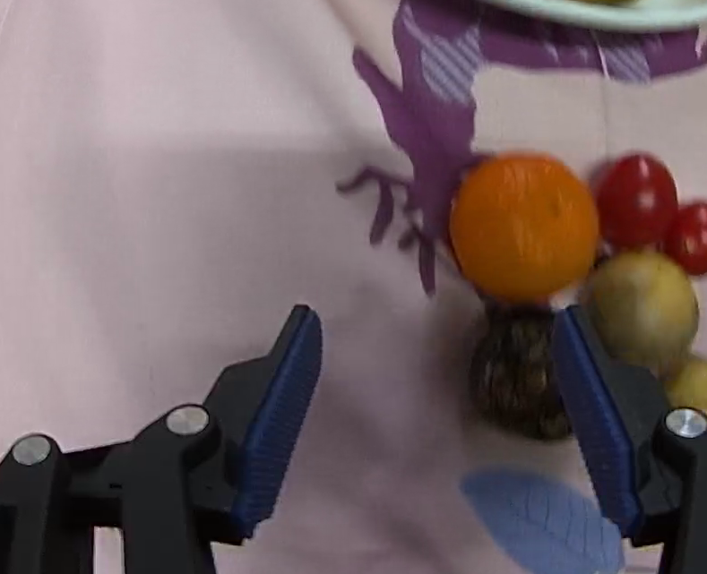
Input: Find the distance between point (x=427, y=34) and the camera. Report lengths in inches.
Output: 7.1
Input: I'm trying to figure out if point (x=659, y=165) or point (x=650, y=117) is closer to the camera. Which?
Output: point (x=659, y=165)
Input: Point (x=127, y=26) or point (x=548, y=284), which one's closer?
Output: point (x=548, y=284)
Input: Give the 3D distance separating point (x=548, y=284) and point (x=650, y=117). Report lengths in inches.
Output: 3.6
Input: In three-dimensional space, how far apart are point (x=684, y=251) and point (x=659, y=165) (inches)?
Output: 1.2
